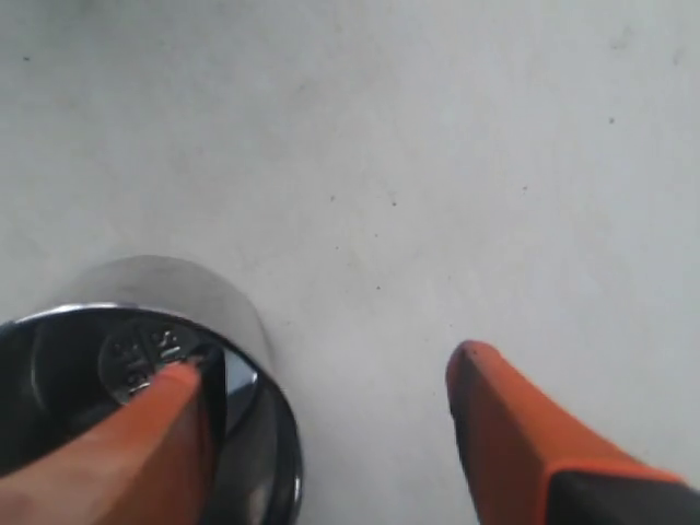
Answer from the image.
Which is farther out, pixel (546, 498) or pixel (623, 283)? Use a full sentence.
Between pixel (546, 498) and pixel (623, 283), the more distant from the lens is pixel (623, 283).
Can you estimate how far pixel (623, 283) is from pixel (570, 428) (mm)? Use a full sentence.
In the real scene, pixel (570, 428) and pixel (623, 283) are separated by 170 millimetres, point to point.
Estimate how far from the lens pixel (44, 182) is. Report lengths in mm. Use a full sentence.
Looking through the camera, pixel (44, 182) is about 179 millimetres away.
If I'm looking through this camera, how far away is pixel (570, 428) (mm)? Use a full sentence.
The depth of pixel (570, 428) is 83 millimetres.
